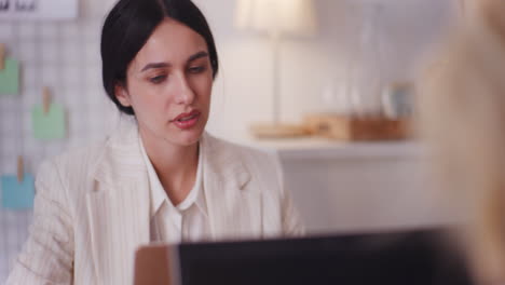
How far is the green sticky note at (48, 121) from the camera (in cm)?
268.8
